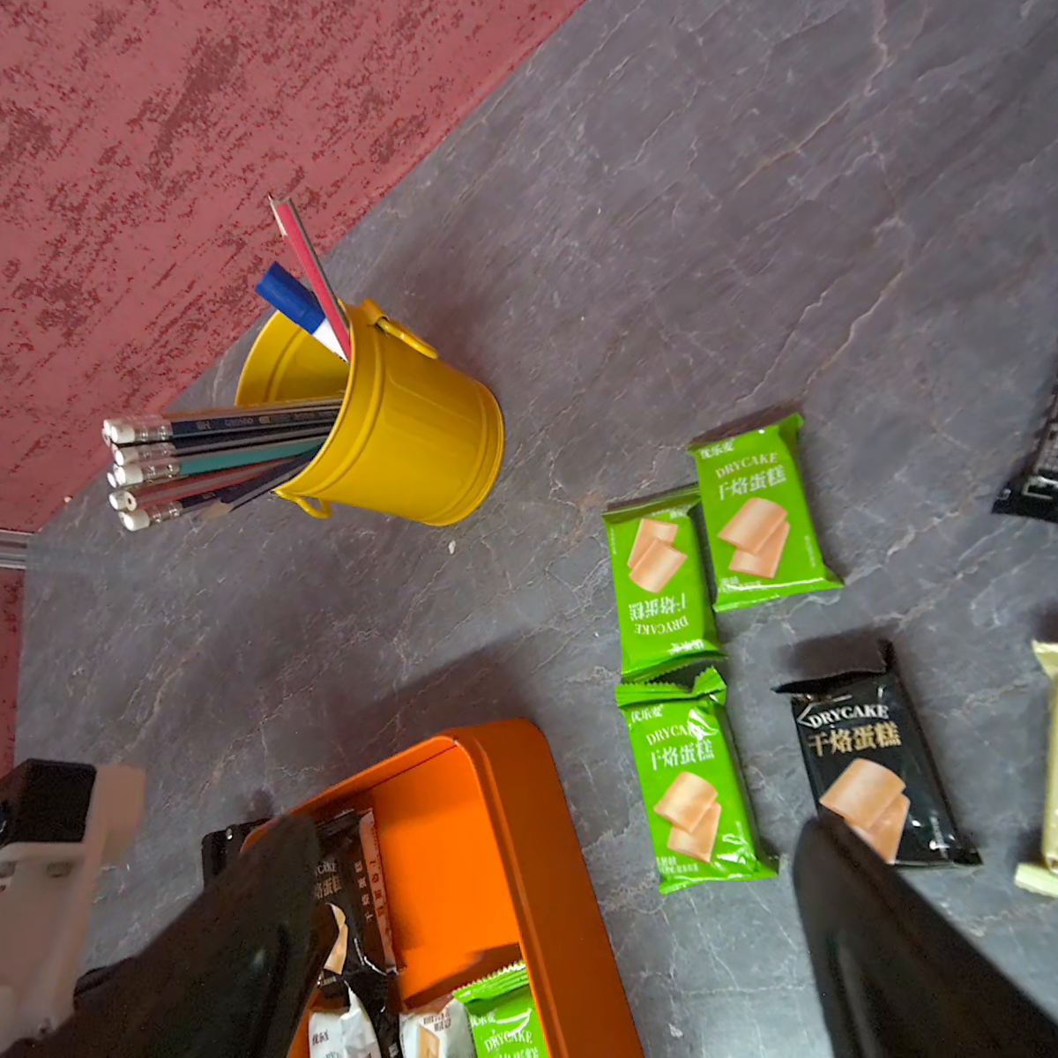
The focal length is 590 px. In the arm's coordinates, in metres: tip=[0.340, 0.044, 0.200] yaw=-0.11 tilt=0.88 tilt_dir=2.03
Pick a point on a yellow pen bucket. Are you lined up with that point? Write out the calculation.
Yellow pen bucket: at (408, 430)
Spot straight below the gripper: (799, 746)
Offset right in the picture ≈ -0.155 m
Offset up in the picture ≈ 0.138 m
Picture right, in the arm's axes = (cos(yaw), sin(yaw)) = (cos(-0.11), sin(-0.11)) = (0.994, -0.110)
Picture up, in the arm's axes = (-sin(yaw), cos(yaw)) = (0.110, 0.994)
Move = offset right · picture right + offset up · picture up = -0.155 · (0.994, -0.110) + 0.138 · (0.110, 0.994) = (-0.139, 0.154) m
Target = tip + move = (0.340, 0.044) + (-0.139, 0.154) = (0.201, 0.198) m
Distance to move = √((-0.139)² + 0.154²) = 0.207 m
Lined up (within 0.02 m)? 0.207 ≥ 0.02, so no
